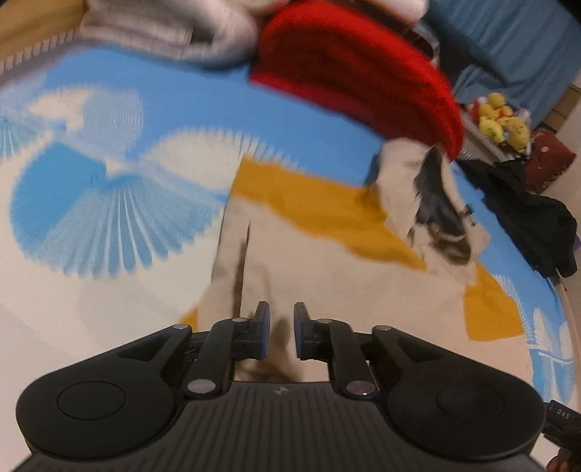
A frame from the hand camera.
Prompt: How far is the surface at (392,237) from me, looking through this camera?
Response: Approximately 0.306 meters.

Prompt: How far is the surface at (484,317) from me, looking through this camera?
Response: Approximately 0.326 meters.

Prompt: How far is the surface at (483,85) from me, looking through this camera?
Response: Approximately 1.190 meters.

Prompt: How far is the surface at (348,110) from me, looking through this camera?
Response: Approximately 0.555 meters.

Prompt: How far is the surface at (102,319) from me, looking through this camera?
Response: Approximately 0.179 meters.

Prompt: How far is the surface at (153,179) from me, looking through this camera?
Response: Approximately 0.280 meters.

